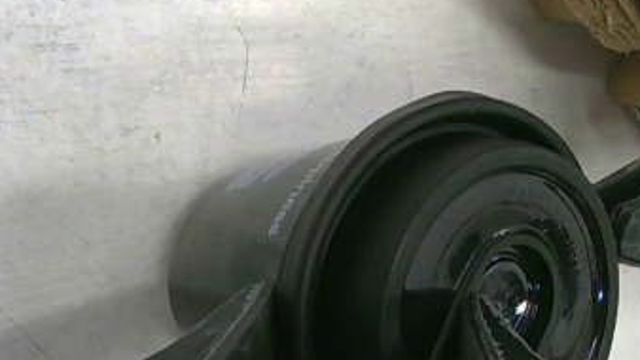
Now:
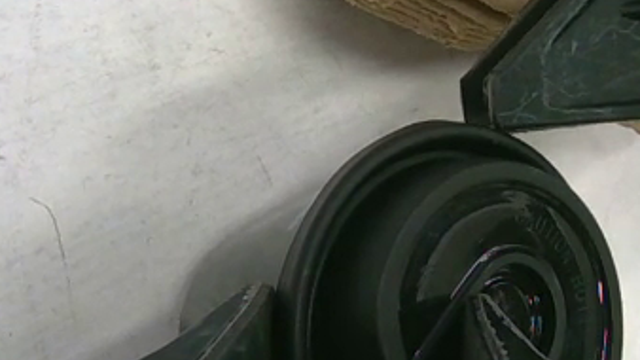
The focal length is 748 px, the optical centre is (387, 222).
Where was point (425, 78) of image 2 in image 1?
[548, 68]
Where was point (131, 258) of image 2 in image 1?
[292, 110]
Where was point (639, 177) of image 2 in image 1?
out of view
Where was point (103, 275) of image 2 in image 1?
[267, 114]
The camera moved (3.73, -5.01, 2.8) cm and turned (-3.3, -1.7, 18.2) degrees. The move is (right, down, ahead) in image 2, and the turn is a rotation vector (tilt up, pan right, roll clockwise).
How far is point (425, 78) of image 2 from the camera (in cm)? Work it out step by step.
Same point in image 1: (548, 68)
Lens distortion: small
With the camera's turn undone = (548, 68) rotated by (3.3, 1.7, -18.2) degrees = (509, -25)
Parallax in y = -25 − 78 = -103 px
Pixels from centre = -25 − 222 = -247 px
Depth = (focal length × move down − pixels from centre × move ahead) / parallax = (748 × (-5.01) − (-247) × 2.8) / (-103) = (-3747.48 − (-691.6)) / (-103) = -3055.88 / (-103) = 29.7 cm
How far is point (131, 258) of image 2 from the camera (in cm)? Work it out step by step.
Same point in image 1: (292, 110)
Lens distortion: small
With the camera's turn undone = (292, 110) rotated by (3.3, 1.7, -18.2) degrees = (276, 99)
Parallax in y = 99 − 258 = -159 px
Pixels from centre = 99 − 222 = -123 px
Depth = (focal length × move down − pixels from centre × move ahead) / parallax = (748 × (-5.01) − (-123) × 2.8) / (-159) = (-3747.48 − (-344.4)) / (-159) = -3403.08 / (-159) = 21.4 cm
